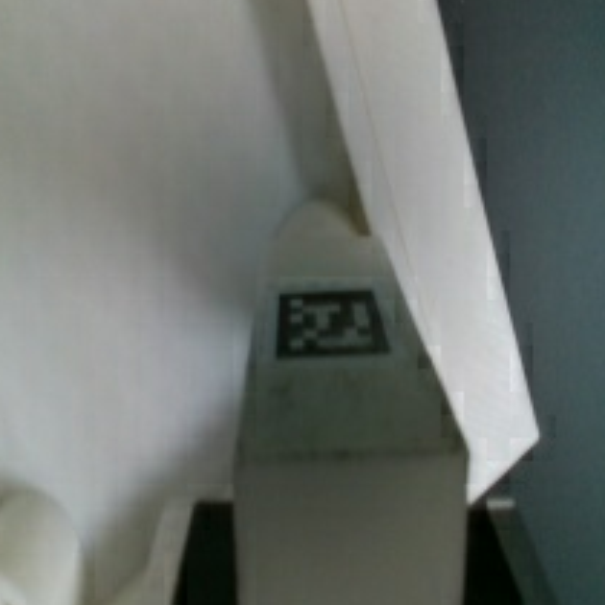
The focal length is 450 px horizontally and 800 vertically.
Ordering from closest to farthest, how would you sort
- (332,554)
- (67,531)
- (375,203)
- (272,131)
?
(332,554), (375,203), (272,131), (67,531)

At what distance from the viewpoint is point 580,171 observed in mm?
149

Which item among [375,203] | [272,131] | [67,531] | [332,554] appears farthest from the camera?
[67,531]

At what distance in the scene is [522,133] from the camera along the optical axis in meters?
0.147

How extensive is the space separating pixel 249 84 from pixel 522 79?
0.285 ft

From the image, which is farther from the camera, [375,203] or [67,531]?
[67,531]

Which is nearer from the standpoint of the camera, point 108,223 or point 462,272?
point 462,272

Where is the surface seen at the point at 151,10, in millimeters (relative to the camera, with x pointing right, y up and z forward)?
(-46, 50, 138)

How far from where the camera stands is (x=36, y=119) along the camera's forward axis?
143 millimetres

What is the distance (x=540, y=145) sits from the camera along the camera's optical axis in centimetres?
14.8

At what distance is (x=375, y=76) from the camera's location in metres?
0.115

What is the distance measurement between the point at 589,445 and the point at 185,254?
0.149 metres

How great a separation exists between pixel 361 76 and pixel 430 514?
0.073 meters

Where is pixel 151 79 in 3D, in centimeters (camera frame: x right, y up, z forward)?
(-4.7, 3.9, 14.1)

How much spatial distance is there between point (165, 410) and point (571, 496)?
0.490ft

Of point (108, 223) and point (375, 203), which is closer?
point (375, 203)

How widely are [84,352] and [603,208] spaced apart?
0.581ft

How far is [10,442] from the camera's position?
0.530 feet

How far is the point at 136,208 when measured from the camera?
148 millimetres

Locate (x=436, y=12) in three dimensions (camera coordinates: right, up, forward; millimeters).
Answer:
(33, 40, 113)

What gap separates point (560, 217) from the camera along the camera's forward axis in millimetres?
152

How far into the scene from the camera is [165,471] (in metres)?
0.164
